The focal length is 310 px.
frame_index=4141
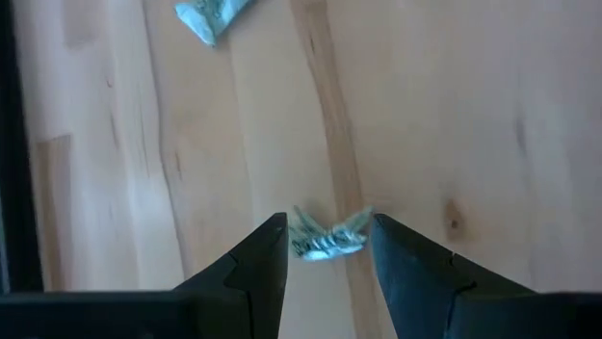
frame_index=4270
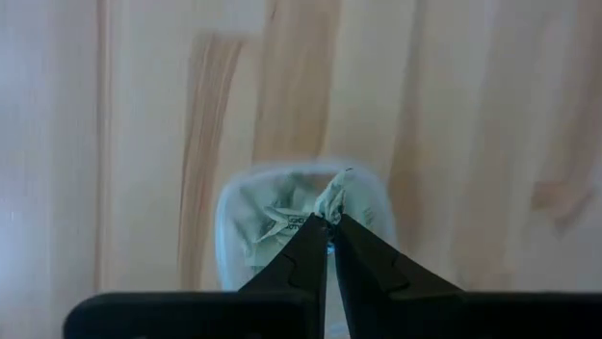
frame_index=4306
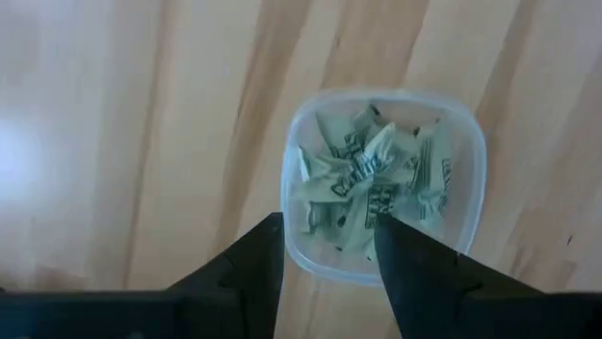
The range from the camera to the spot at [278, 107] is 0.18 m.
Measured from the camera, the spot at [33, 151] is 0.21 m away.
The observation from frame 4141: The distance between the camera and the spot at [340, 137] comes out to 0.14 m.
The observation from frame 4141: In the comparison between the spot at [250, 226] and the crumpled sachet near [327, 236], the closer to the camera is the crumpled sachet near [327, 236].
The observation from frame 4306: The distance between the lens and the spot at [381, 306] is 0.20 m.
